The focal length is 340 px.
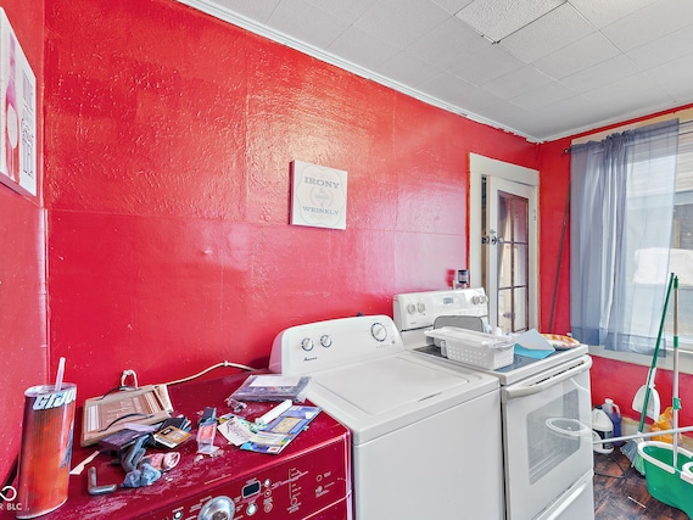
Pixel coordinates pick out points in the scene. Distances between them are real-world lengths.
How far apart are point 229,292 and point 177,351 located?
0.29 meters

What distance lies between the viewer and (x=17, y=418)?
807 mm

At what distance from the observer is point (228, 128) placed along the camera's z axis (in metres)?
1.47

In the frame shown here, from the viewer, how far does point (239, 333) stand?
149cm

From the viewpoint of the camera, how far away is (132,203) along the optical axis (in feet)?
4.16

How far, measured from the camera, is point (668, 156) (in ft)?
7.45

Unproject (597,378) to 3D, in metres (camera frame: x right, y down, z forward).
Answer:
(2.01, 0.95, 2.69)

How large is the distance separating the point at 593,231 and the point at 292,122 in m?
2.39

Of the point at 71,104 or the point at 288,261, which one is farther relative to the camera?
the point at 288,261

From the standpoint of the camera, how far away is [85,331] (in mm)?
1186

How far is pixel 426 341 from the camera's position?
73.1 inches

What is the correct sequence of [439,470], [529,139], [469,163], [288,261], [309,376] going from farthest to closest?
[529,139]
[469,163]
[288,261]
[309,376]
[439,470]

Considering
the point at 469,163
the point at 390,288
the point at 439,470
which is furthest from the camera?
the point at 469,163

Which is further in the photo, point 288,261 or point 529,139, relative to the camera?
point 529,139

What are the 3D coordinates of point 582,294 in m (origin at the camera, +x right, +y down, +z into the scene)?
(1.86, 0.27, 2.64)

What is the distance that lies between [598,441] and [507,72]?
7.44 ft

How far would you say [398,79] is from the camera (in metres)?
2.02

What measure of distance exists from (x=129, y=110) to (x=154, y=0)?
45 centimetres

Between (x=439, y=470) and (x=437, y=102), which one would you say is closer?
(x=439, y=470)

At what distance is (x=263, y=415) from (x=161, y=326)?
595 millimetres

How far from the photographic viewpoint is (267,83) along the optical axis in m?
1.58

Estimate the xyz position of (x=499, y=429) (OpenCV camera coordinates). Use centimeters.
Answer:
(57, 63, 125)

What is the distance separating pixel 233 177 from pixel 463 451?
1.36 meters
